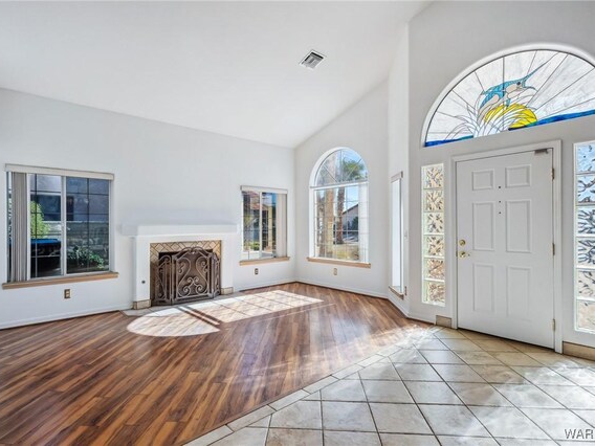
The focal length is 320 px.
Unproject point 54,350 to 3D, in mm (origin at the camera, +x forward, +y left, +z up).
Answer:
(3166, 2443, -1280)

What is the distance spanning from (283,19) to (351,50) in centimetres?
117

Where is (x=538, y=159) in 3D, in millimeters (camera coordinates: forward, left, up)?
(3300, -2402, 632)

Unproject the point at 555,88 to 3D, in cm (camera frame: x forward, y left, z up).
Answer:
(326, -253, 132)

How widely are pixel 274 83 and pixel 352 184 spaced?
2284 millimetres

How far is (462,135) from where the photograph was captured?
3874 mm

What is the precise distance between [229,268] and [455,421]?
14.0 ft

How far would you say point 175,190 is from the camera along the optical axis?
16.9ft

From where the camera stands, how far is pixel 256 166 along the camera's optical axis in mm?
6250

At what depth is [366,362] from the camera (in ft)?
9.56

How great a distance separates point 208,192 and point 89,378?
349 centimetres

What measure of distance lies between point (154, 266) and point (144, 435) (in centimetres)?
329

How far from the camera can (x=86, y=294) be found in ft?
14.1

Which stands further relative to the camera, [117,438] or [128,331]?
[128,331]

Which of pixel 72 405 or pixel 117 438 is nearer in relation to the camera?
pixel 117 438

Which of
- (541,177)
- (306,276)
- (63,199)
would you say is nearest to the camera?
(541,177)

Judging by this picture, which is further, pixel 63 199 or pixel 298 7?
pixel 63 199

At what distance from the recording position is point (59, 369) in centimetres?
277

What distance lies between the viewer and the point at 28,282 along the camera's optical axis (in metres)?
3.86

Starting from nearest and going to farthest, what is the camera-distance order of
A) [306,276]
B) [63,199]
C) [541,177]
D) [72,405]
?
[72,405] → [541,177] → [63,199] → [306,276]

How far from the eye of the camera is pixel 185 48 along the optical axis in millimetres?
3687

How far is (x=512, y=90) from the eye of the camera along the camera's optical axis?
350 centimetres

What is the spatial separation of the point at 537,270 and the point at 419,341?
138 centimetres
